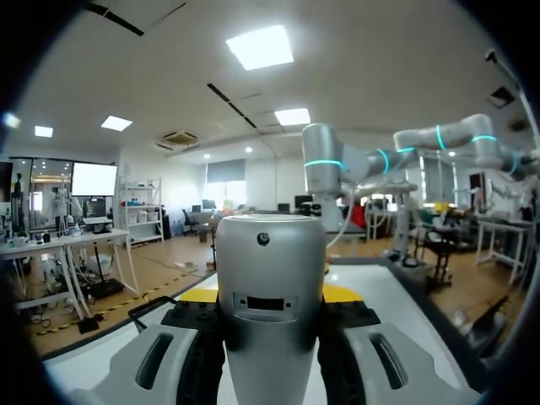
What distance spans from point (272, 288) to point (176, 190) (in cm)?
583.8

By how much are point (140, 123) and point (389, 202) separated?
6541mm

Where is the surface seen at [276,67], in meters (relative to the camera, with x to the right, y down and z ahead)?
(0.026, -1.733, 1.683)

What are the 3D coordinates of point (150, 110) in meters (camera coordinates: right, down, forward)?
(-2.102, -1.679, 2.154)

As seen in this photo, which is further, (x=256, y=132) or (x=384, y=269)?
(x=256, y=132)

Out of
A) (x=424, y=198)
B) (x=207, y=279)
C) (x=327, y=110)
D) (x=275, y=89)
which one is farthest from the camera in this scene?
(x=424, y=198)

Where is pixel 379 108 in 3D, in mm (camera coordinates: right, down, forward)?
(1851, -1769, 2387)

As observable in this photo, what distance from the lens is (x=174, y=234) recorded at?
192.55 inches

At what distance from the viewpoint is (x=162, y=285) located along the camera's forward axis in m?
1.818

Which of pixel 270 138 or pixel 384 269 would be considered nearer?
pixel 384 269

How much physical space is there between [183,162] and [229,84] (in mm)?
4001

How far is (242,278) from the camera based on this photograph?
68mm

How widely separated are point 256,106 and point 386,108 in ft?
7.571

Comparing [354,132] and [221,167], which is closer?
[354,132]

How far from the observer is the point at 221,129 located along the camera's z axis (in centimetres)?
353.4

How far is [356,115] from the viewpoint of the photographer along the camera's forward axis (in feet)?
9.223

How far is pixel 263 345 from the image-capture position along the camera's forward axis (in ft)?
0.209

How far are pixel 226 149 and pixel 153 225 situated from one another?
3013 mm

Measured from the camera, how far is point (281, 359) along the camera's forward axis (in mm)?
63

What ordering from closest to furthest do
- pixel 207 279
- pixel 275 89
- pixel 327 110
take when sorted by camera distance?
pixel 207 279 → pixel 275 89 → pixel 327 110

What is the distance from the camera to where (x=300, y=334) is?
6.7 cm

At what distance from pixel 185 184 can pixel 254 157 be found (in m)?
2.432

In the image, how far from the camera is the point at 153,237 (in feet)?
12.886
